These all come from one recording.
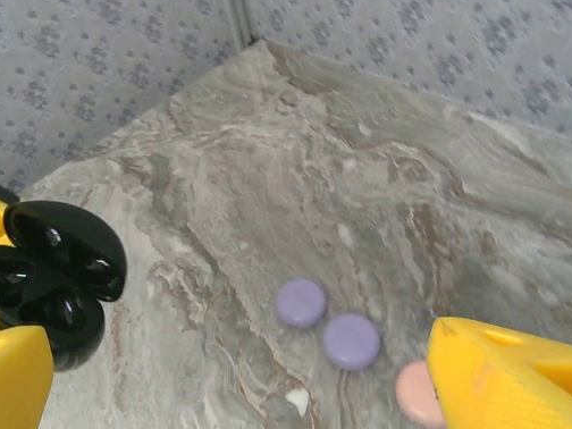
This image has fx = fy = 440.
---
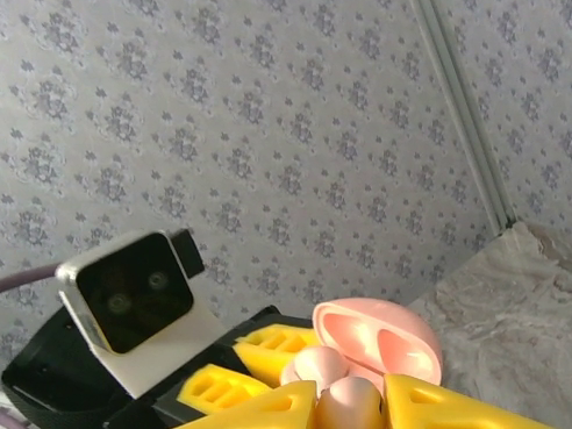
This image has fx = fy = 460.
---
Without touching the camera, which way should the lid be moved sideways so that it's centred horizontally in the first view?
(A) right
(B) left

A

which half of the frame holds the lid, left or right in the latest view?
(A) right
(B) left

A

